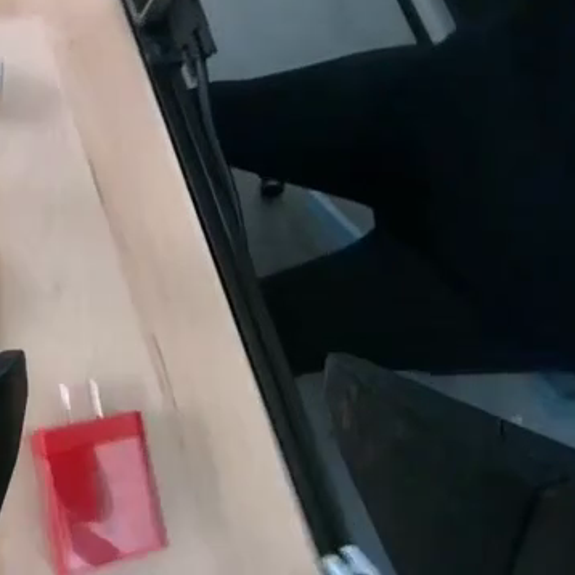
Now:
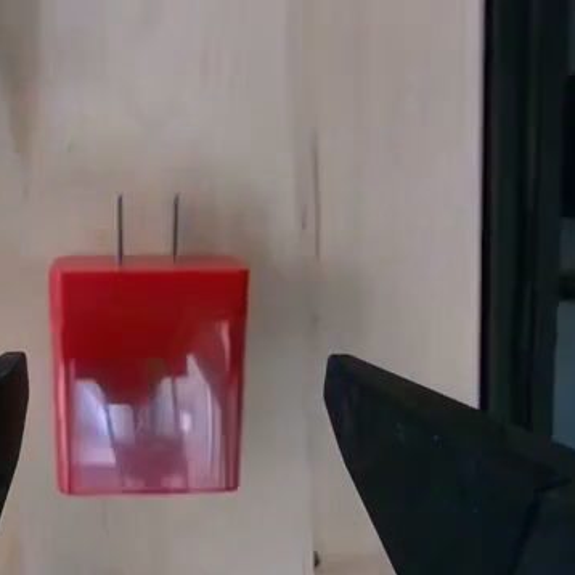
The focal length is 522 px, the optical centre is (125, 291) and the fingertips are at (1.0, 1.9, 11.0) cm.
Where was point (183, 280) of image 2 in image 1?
[107, 422]
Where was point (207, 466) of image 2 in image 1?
[144, 535]
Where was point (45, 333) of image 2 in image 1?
[34, 482]
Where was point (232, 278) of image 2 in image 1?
[132, 416]
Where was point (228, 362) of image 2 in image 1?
[142, 465]
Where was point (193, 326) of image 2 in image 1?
[118, 448]
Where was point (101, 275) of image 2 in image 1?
[66, 428]
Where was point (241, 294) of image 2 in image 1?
[139, 425]
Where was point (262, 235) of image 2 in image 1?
[143, 399]
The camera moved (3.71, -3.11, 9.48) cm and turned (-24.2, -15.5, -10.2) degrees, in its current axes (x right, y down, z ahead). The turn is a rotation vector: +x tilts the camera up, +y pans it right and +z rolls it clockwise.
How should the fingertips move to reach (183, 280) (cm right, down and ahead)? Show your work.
In image 1: (107, 422)
Lens distortion: small
With the camera's turn undone = (107, 422) rotated by (24.2, 15.5, 10.2) degrees = (248, 206)
Shift in y = 206 - 280 = -74 px
Pixels from centre = 206 - 291 = -85 px
Depth = (focal length · move down - pixels from centre · move ahead) / shift = (522 · (-3.11) - (-85) · 9.48) / (-74) = (-1623.42 - (-805.8)) / (-74) = -817.62 / (-74) = 11.0 cm
Right of the camera = (x - centre x) · depth / focal length = (183 - 125) · 11.0 / 522 = 1.2 cm
Down from the camera = (y - centre y) · depth / focal length = (280 - 291) · 11.0 / 522 = -0.2 cm
Offset = (right, down, depth) - fingertips = (1.2, -0.2, 11.0) - (1.0, 1.9, 11.0) = (0.2, -2.1, 0.0) cm
Between the fingers? no
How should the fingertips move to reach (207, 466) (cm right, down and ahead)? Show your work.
In image 1: (144, 535)
Lens distortion: small
With the camera's turn undone = (144, 535) rotated by (24.2, 15.5, 10.2) degrees = (260, 315)
Shift in y = 315 - 466 = -151 px
Pixels from centre = 315 - 291 = 24 px
Depth = (focal length · move down - pixels from centre · move ahead) / shift = (522 · (-3.11) - 24 · 9.48) / (-151) = (-1623.42 - 227.52) / (-151) = -1850.94 / (-151) = 12.3 cm
Right of the camera = (x - centre x) · depth / focal length = (207 - 125) · 12.3 / 522 = 1.9 cm
Down from the camera = (y - centre y) · depth / focal length = (466 - 291) · 12.3 / 522 = 4.1 cm
Offset = (right, down, depth) - fingertips = (1.9, 4.1, 12.3) - (1.0, 1.9, 11.0) = (0.9, 2.2, 1.3) cm
Between the fingers? no
